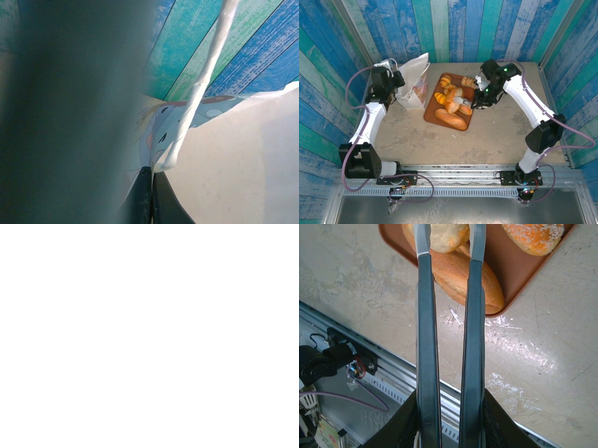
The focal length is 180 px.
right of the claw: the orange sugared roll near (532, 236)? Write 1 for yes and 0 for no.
1

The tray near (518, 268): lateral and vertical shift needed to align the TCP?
right: 9.0cm; up: 3.9cm

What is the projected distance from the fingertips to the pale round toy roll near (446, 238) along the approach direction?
approximately 14.8cm

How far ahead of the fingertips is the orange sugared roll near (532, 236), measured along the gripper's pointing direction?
approximately 14.8cm

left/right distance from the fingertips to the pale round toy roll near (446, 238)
left: 0.5cm

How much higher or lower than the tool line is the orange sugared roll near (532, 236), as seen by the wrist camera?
up: 7.7cm

